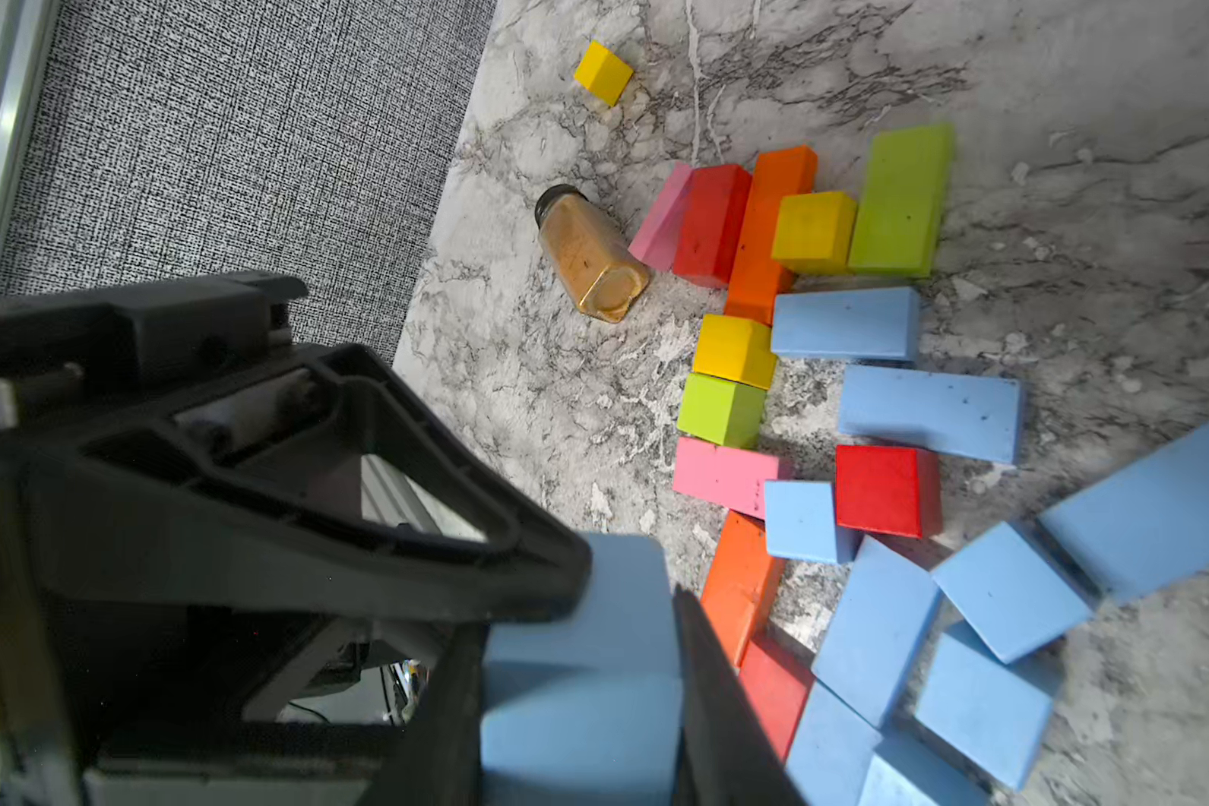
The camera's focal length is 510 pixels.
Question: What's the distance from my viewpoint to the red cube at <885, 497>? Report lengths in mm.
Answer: 197 mm

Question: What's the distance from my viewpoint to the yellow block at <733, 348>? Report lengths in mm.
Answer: 259 mm

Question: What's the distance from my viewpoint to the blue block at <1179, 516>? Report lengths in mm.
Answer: 151 mm

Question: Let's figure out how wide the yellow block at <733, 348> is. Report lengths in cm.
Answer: 4.0 cm

